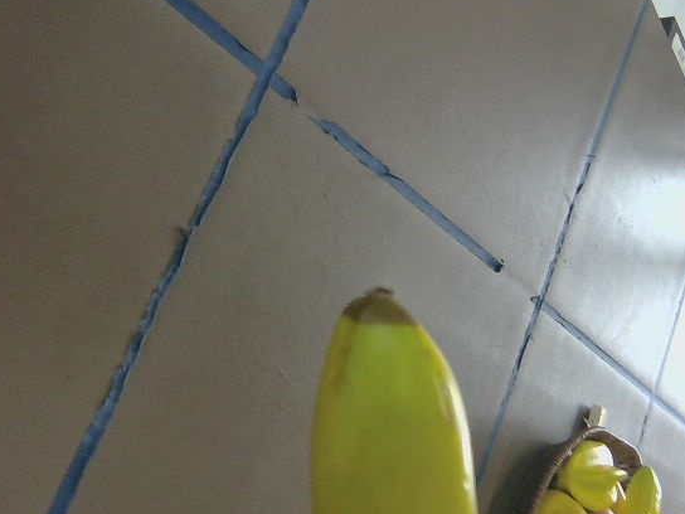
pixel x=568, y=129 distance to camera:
0.606 meters
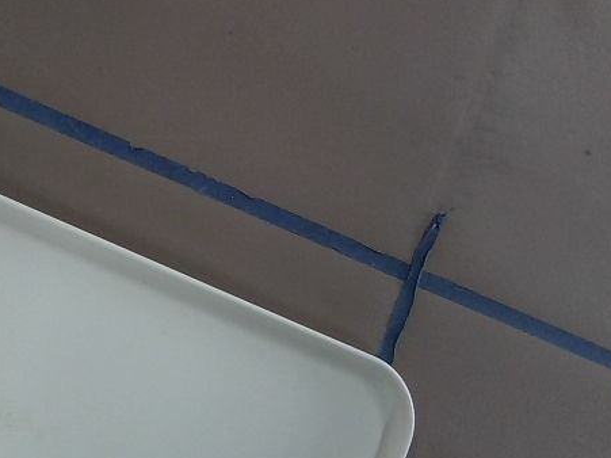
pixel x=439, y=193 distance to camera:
0.361 meters
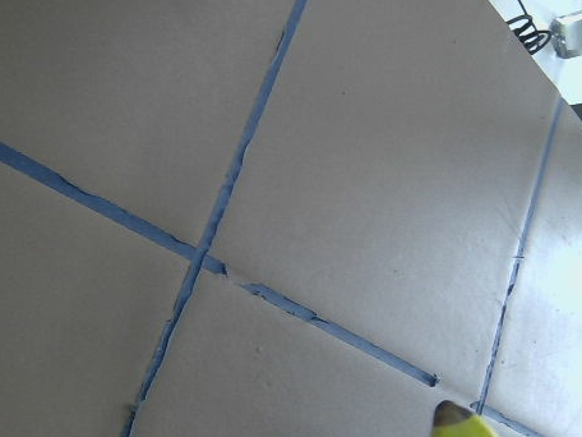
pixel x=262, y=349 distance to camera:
0.449 meters
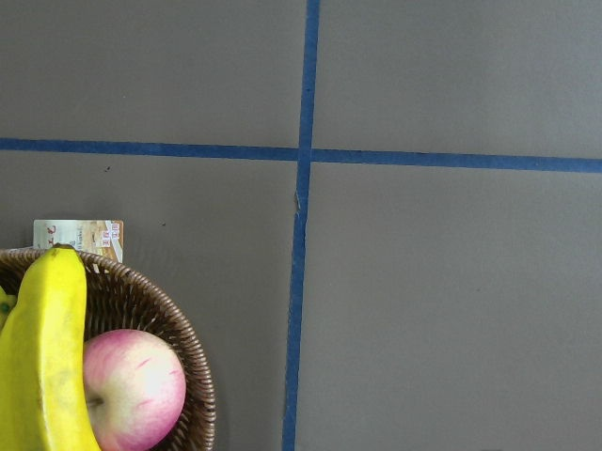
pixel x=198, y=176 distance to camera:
0.344 meters
